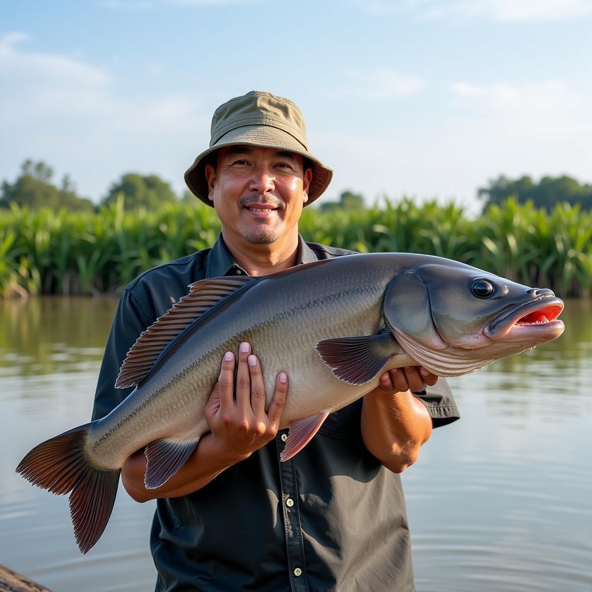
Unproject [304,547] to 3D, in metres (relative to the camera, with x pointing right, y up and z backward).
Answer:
(0.03, -0.78, -2.48)

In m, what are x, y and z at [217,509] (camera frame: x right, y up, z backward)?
(-0.25, -0.68, -2.54)

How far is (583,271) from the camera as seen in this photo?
49.2ft

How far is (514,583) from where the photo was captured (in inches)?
149

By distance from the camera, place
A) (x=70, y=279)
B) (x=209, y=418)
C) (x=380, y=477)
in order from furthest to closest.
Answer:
(x=70, y=279)
(x=380, y=477)
(x=209, y=418)

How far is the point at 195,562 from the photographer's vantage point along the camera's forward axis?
2.55 m

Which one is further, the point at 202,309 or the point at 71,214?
the point at 71,214

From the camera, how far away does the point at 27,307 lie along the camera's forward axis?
15.1 m

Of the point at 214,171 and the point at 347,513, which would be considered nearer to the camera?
the point at 347,513

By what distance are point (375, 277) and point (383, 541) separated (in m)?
0.97

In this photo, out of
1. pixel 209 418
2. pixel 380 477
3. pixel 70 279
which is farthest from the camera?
pixel 70 279

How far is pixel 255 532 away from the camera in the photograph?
2496 millimetres

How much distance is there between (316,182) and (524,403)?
14.2 feet

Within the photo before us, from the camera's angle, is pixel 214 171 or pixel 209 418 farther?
pixel 214 171

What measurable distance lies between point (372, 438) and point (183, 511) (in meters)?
0.67

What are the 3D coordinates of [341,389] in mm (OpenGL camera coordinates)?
(129, -265, -2264)

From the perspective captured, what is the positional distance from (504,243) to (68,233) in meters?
9.62

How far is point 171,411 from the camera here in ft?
7.83

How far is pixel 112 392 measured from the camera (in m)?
2.69

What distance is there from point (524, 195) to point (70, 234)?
2264 inches

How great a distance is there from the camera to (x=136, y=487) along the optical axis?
2562 millimetres

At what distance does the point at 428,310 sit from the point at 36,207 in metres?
74.2

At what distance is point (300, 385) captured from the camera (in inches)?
90.1
